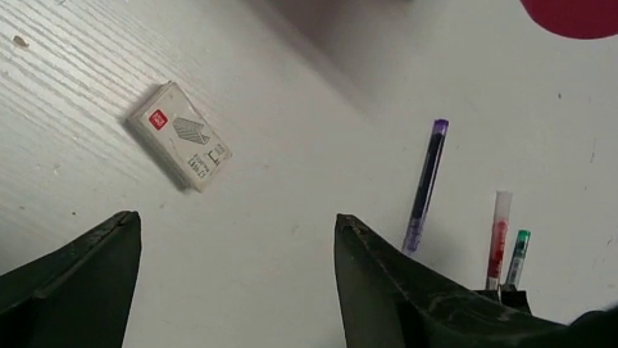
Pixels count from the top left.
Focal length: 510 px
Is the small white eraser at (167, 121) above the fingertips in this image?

yes

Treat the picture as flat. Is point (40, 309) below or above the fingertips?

below

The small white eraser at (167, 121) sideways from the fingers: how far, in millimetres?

41 millimetres to the left

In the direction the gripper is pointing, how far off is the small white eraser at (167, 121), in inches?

4.2 inches

